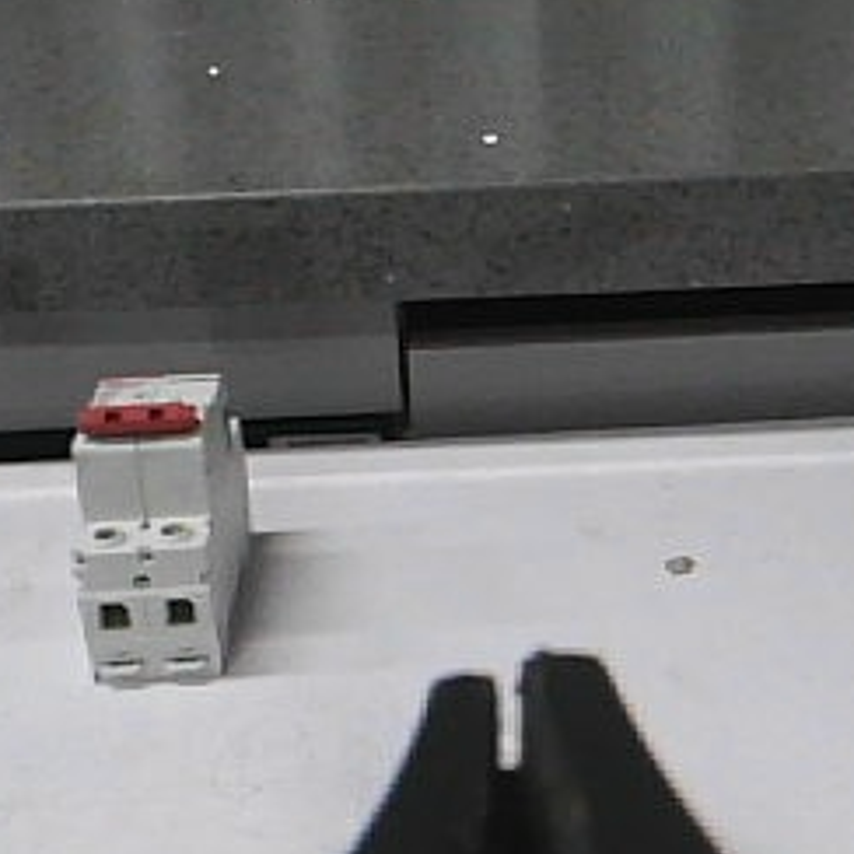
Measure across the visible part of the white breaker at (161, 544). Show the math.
Physical size ~ 8.3 cm
Endpoints: (161, 376), (161, 680)
Size in the image = 680 - 376 = 304 px
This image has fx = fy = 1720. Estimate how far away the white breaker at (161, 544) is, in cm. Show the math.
Distance from the camera = focal length * physical size / size in the image = 1720 * 8.3 / 304 = 47.0 cm
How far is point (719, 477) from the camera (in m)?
0.565
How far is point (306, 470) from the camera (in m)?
0.581
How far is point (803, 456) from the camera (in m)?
0.574
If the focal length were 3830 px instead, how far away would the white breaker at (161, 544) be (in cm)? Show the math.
Distance from the camera = focal length * physical size / size in the image = 3830 * 8.3 / 304 = 104.6 cm
